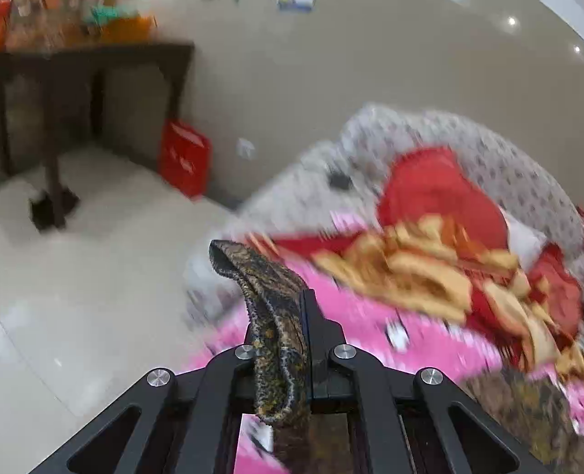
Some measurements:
viewer distance to the point at column 112, row 281: 917 mm
the point at column 90, row 189 camera range: 1225 mm
the point at column 409, row 328 camera range: 353 mm
more remote of the point at column 374, row 150 and the point at column 252, row 93: The point at column 252, row 93
the point at column 395, row 82 distance from lens: 943 mm
the point at column 290, row 29 camera distance: 976 mm
true distance the point at column 395, row 82 to the point at column 252, row 93: 642 mm
